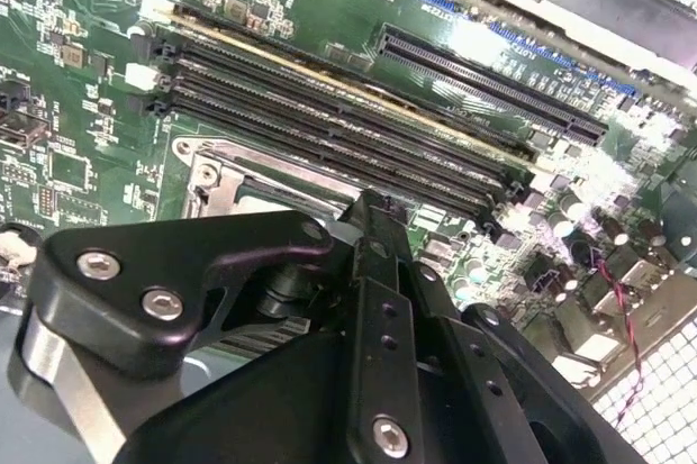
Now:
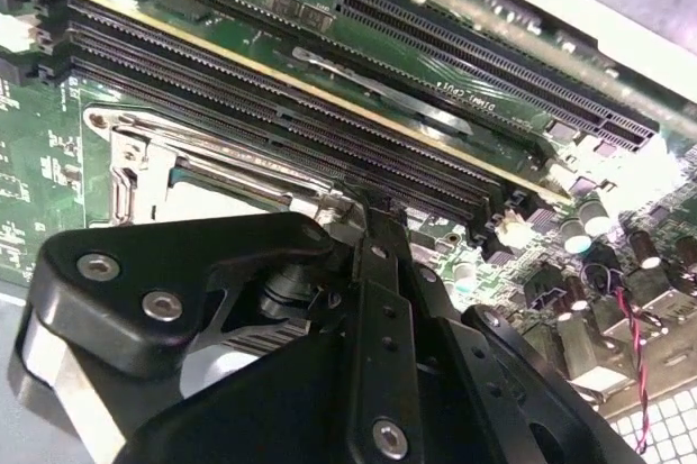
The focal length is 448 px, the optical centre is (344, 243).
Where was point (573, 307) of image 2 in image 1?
[566, 287]
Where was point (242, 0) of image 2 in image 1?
[306, 52]
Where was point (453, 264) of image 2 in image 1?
[465, 260]
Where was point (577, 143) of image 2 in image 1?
[552, 147]
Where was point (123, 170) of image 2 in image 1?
[197, 189]
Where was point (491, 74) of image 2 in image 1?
[488, 94]
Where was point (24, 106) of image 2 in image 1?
[122, 141]
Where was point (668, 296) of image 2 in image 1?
[639, 266]
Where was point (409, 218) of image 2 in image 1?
[428, 220]
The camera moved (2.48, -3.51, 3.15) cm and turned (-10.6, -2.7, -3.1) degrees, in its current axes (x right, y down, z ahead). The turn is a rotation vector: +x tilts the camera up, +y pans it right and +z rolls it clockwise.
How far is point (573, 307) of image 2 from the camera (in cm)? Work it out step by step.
Same point in image 1: (566, 287)
Lens distortion: small
Without the rotation = (566, 287) rotated by (10.6, 2.7, 3.1) degrees = (592, 217)
Shift in y = 217 - 307 = -90 px
Pixels from centre = 217 - 243 = -26 px
Depth = (focal length · move down - pixels from centre · move ahead) / shift = (448 · (-3.51) - (-26) · 3.15) / (-90) = (-1572.48 - (-81.9)) / (-90) = -1490.58 / (-90) = 16.6 cm
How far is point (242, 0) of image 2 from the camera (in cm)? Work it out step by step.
Same point in image 1: (306, 52)
Lens distortion: small
Without the rotation = (306, 52) rotated by (10.6, 2.7, 3.1) degrees = (338, -56)
Shift in x = 338 - 242 = 96 px
Pixels from centre = 338 - 344 = -6 px
Depth = (focal length · move right - pixels from centre · move ahead) / shift = (448 · 2.48 - (-6) · 3.15) / 96 = (1111.04 - (-18.9)) / 96 = 1129.94 / 96 = 11.8 cm
